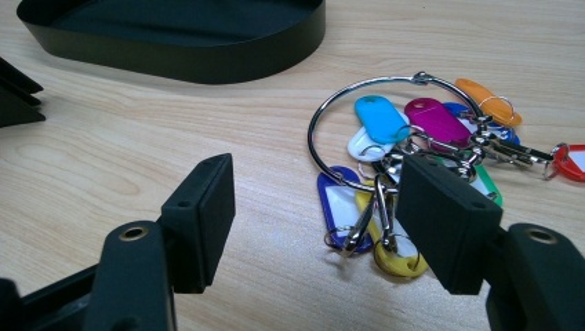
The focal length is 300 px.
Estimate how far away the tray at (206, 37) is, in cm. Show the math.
Actual span ≈ 24.2 cm
Opposite edges: (39, 42), (320, 42)
Span in pixels = 320 - 39 = 281 px
Depth = focal length * actual span / span in pixels = 300 * 24.2 / 281 = 25.8 cm
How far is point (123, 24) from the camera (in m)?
0.302
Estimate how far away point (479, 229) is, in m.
0.065
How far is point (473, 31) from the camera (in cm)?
23.8
